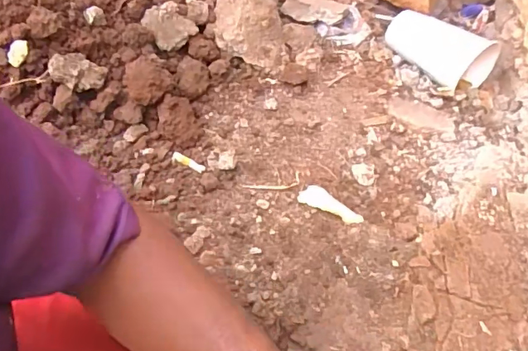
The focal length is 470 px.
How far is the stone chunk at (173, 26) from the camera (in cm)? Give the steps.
Edges: (151, 7), (185, 44)
Real size ≈ 6.5 cm
Size in the image = √((185 − 151)² + (44 − 7)²) = 50 px
Distance = focal length × real size ÷ size in the image = 470 × 6.5 ÷ 50 = 61.1 cm
